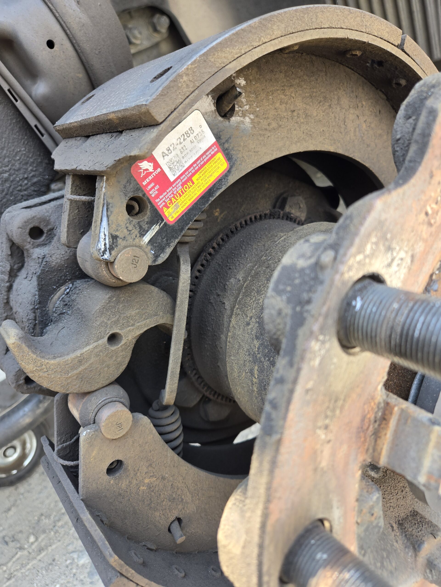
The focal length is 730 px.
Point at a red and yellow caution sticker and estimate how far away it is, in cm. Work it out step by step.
Position in the image: (181, 168)
Endpoints: (156, 208), (208, 125)
Apparent span = sqrt((208 - 156)**2 + (208 - 125)**2) = 98 px
Real span ~ 5.1 cm
Distance = focal length * real span / apparent span = 730 * 5.1 / 98 = 38.0 cm
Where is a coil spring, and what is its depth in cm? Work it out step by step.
Position in the image: (167, 425)
Endpoints: (155, 400), (182, 455)
Apparent span = sqrt((182 - 155)**2 + (455 - 400)**2) = 61 px
Real span ~ 3.7 cm
Distance = focal length * real span / apparent span = 730 * 3.7 / 61 = 44.3 cm
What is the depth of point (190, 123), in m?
0.373
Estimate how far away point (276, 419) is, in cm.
26.3
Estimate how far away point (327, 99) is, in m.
0.432
